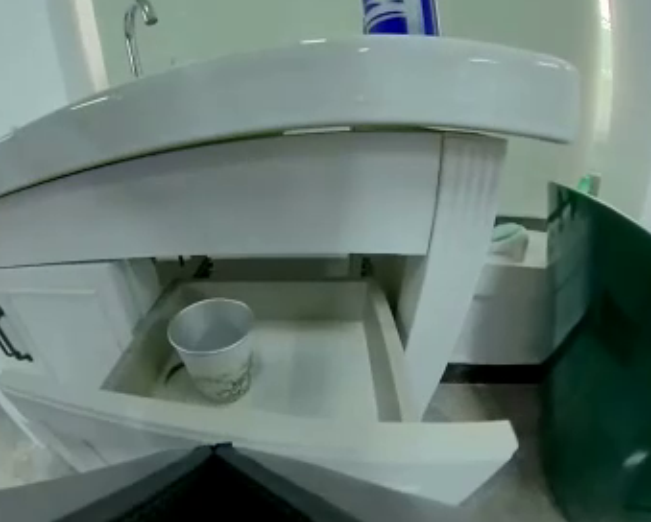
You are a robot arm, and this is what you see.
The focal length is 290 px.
(1) Of the two, the drawer at pixel <344, 377> and the white basin sink at pixel <258, 112>, which one is farther back?
Solution: The drawer.
(2) How far apart are the white basin sink at pixel <258, 112> and the drawer at pixel <344, 377> in real space, point to point?
Solution: 256 mm.
(3) Give me the depth of the point at <123, 357>.
Solution: 215 mm.
(4) distance from camera to the point at <173, 311>?
Solution: 310 mm.
(5) closer to camera: the point at <4, 423> or the point at <342, 252>?
Solution: The point at <342, 252>.
(6) What's the camera's distance to the point at <177, 277>?
Solution: 355 mm.
